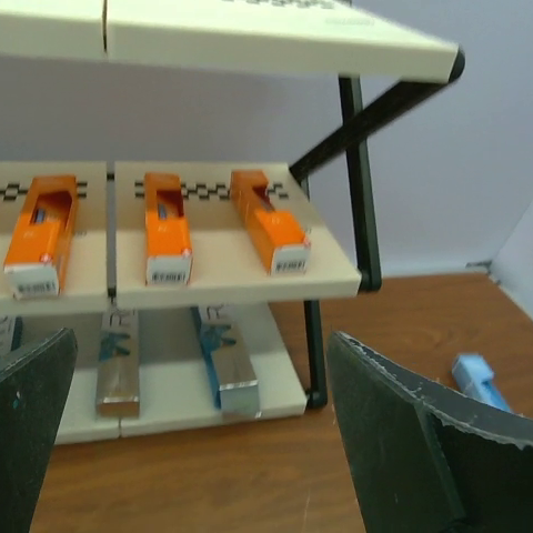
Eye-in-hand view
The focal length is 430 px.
1. Sweeping left in the camera image, does the gripper travel toward or away from the orange toothpaste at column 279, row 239?
away from
2. To keep clear of the orange toothpaste, should the operator jog the gripper to the left or right, as seen in the camera image?
left
